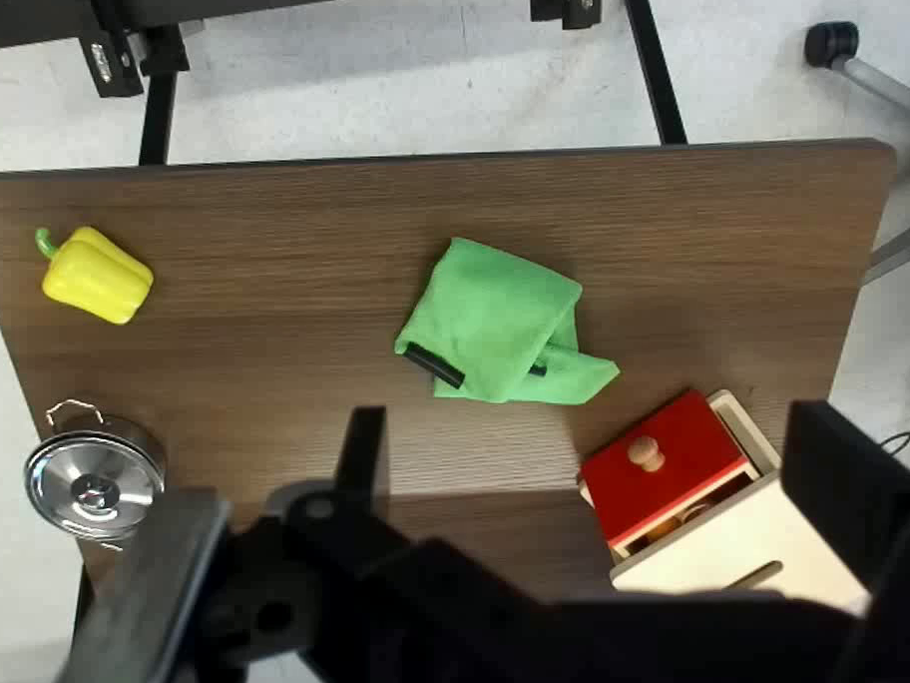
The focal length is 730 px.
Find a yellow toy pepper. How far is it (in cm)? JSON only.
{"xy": [100, 281], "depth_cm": 47.3}
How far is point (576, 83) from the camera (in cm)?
113.3
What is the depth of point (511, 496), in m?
0.635
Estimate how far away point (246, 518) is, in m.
0.626
